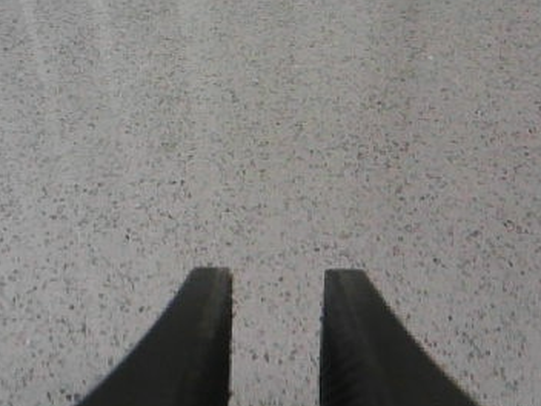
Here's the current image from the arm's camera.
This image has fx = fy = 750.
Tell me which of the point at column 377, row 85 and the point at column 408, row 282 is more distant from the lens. point at column 377, row 85
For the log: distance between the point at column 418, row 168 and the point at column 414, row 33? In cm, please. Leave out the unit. 13.6
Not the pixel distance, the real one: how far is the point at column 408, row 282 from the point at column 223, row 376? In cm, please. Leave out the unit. 26.4
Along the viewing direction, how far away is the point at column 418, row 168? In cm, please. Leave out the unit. 41.5
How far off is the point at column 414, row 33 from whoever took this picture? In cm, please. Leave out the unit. 50.9
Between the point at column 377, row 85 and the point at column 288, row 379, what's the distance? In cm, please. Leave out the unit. 21.3
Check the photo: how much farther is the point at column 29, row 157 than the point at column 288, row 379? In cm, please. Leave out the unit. 10.7
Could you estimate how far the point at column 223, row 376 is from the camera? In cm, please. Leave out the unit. 10.7
